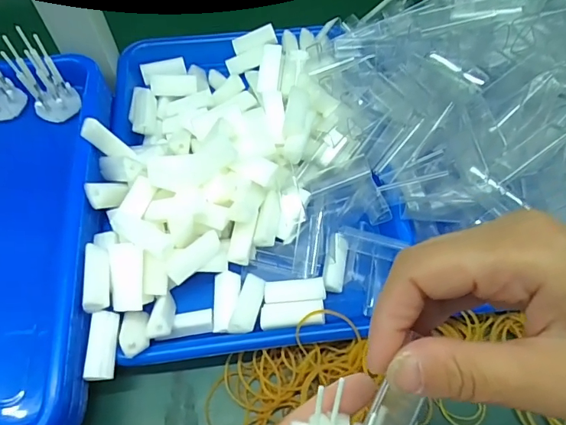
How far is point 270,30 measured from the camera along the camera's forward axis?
1.544 ft

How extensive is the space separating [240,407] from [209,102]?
27.5 centimetres

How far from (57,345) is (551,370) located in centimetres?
27.1

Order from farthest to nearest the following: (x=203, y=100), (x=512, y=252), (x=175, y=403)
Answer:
(x=203, y=100), (x=175, y=403), (x=512, y=252)

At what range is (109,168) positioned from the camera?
380 mm

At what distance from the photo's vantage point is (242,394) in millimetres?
325

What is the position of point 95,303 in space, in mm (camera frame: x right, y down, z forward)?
(-127, 62, 305)

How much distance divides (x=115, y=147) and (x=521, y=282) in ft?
1.075

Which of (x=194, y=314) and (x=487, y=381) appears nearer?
(x=487, y=381)

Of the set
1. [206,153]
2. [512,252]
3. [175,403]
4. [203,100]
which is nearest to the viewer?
[512,252]

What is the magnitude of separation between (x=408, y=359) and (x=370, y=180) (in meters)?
0.227

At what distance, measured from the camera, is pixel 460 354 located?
0.153 metres

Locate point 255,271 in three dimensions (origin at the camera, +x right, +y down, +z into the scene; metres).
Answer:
(-0.022, 0.047, 0.355)

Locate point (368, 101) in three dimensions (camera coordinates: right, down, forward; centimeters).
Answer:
(7.2, -9.4, 37.9)

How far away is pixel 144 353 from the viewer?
0.319 metres

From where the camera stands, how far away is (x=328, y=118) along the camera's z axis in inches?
15.52

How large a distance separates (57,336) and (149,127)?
20.8 centimetres

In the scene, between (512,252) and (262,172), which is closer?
(512,252)

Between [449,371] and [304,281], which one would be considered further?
[304,281]

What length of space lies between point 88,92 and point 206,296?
212 millimetres

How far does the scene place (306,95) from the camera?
15.12 inches

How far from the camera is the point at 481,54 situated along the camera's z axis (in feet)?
1.266

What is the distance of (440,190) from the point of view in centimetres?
36.3
